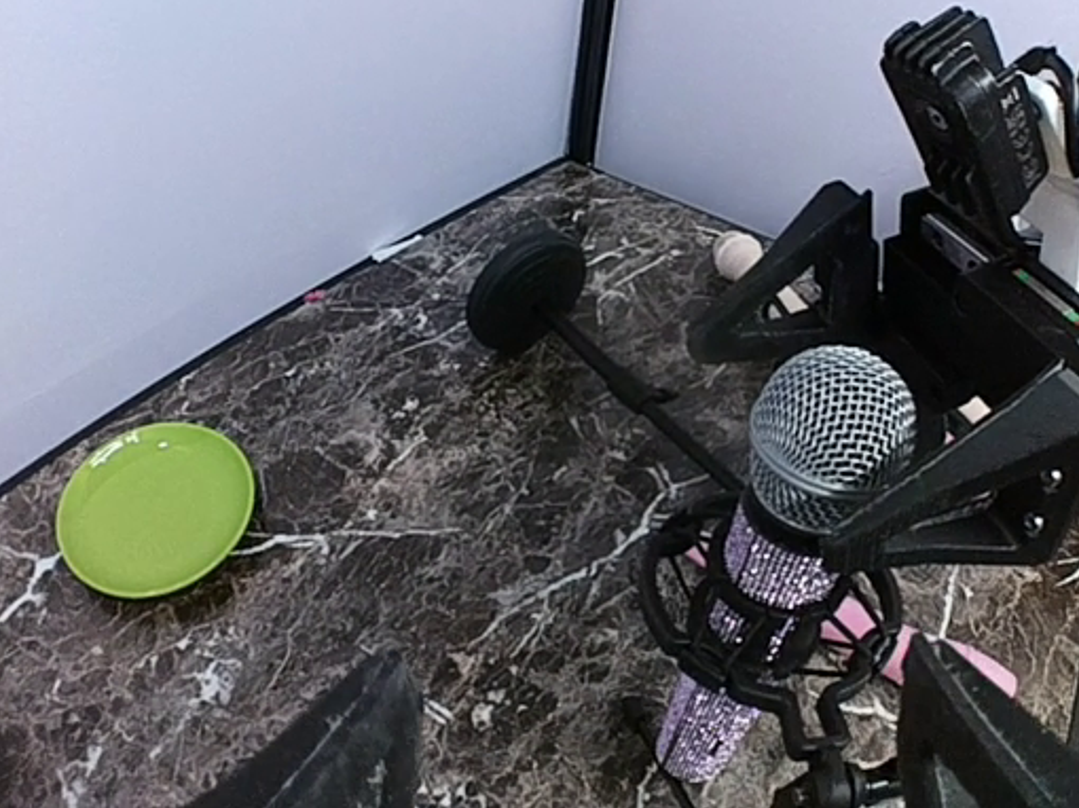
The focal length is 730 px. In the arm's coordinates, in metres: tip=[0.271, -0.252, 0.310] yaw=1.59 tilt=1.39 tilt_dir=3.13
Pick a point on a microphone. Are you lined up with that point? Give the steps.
Microphone: pixel (832, 419)
Going straight down, the gripper lands: below the image
Offset right in the image ≈ 0.053 m
Offset up in the image ≈ 0.093 m
Image right, in the arm's axes = (cos(yaw), sin(yaw)) = (cos(1.59), sin(1.59)) = (-0.019, 1.000)
Image up, in the arm's axes = (-sin(yaw), cos(yaw)) = (-1.000, -0.019)
Move = offset right · image right + offset up · image up = 0.053 · (-0.019, 1.000) + 0.093 · (-1.000, -0.019) = (-0.094, 0.051) m
Target = tip + move = (0.271, -0.252) + (-0.094, 0.051) = (0.177, -0.201) m
Length of the move = √((-0.094)² + 0.051²) = 0.107 m
Lined up (within 0.02 m)? 0.107 ≥ 0.02, so no
